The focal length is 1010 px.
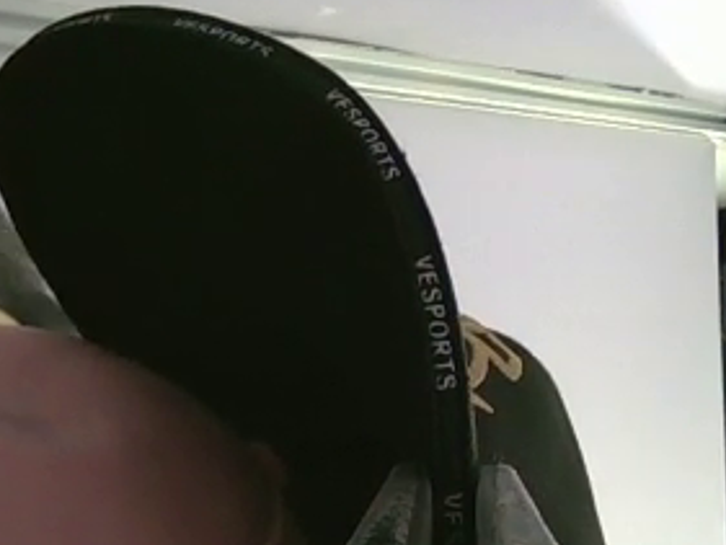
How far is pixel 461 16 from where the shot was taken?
716 mm

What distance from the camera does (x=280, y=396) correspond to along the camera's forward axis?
230mm

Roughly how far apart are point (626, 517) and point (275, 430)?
2.391ft

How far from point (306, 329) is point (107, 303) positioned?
0.054 m

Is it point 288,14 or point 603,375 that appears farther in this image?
point 603,375

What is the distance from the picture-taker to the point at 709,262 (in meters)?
0.973

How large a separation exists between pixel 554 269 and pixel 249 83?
73.5cm

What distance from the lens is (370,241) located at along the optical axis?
0.567 feet

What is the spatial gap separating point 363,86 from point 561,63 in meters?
0.175

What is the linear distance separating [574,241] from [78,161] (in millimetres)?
734

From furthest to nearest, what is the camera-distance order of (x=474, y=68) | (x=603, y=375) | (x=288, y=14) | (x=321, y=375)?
1. (x=603, y=375)
2. (x=474, y=68)
3. (x=288, y=14)
4. (x=321, y=375)

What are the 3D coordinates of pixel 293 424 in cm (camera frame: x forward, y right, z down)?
(23.4, -1.6, 3.5)

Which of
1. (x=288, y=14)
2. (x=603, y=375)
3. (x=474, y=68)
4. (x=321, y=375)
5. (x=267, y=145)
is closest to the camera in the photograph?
(x=267, y=145)

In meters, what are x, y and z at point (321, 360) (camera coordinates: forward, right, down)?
(0.212, -0.008, 0.019)

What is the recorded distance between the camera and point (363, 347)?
7.74 inches

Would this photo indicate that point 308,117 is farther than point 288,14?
No

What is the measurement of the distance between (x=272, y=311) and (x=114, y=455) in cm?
5.0

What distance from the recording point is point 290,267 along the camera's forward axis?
198 millimetres

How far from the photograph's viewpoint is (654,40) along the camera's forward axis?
0.774 m

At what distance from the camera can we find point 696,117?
3.153ft

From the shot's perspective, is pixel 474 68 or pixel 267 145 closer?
pixel 267 145

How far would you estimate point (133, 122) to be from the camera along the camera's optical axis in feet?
0.630

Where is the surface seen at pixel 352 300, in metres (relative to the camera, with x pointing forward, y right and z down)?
(0.191, -0.002, 0.006)
